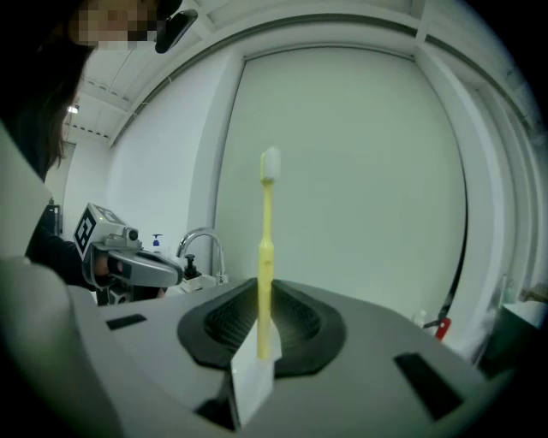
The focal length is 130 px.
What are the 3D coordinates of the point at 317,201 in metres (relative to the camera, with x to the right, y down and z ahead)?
(0.207, -0.071, 0.543)

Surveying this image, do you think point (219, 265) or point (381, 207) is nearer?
point (219, 265)

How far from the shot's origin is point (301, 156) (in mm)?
563

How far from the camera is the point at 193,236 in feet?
1.003

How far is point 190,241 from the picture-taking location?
0.299 m

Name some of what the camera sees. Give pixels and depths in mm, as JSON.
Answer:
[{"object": "yellow toothbrush", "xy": [266, 249], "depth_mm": 98}]

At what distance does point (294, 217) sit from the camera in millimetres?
570

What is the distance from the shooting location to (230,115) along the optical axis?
70.4 cm

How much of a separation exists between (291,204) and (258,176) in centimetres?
21.7

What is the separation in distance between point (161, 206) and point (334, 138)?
980mm

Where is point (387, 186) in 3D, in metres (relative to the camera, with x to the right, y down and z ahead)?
(0.526, -0.141, 0.454)

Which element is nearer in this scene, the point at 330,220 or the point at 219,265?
the point at 219,265

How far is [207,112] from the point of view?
1.802 feet

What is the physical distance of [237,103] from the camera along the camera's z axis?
691 mm

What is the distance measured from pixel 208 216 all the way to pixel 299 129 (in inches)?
25.74

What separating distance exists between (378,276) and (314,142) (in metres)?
0.698

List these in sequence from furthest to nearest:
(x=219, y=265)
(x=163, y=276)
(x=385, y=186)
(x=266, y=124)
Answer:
(x=266, y=124), (x=385, y=186), (x=219, y=265), (x=163, y=276)

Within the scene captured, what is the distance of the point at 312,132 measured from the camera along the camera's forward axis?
549 mm
